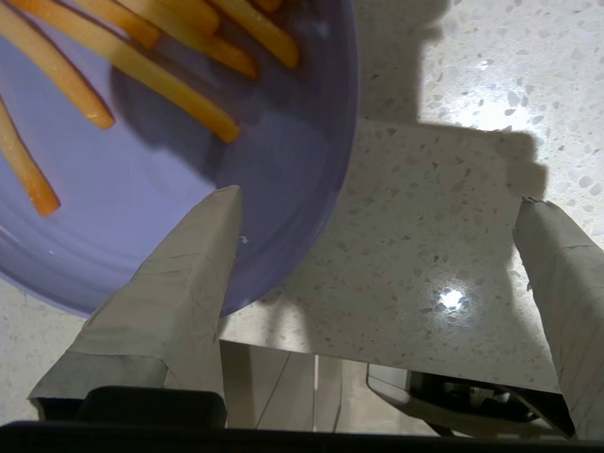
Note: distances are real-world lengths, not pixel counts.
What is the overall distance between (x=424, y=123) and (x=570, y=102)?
1.93 inches

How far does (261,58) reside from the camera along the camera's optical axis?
14.6cm

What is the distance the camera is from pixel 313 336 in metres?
0.189

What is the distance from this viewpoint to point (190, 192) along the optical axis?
17.5 centimetres

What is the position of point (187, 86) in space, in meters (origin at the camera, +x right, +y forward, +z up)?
(-0.042, 0.154, 0.052)

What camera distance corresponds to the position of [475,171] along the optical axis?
144 millimetres

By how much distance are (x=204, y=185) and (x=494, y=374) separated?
15.3cm

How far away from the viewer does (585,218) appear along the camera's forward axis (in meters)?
0.140

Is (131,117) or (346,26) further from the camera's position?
(131,117)

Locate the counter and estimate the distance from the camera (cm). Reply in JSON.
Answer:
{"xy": [567, 156], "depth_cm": 13.4}

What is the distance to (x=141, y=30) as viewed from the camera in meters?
0.150

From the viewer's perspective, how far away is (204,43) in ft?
0.478

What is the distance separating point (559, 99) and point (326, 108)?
7.9cm

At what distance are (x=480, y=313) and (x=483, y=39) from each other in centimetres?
10.7

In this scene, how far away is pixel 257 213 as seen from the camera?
6.57 inches

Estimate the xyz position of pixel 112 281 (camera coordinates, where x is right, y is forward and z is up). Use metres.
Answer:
(-0.085, 0.193, -0.025)

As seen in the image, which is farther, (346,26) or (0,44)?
(0,44)
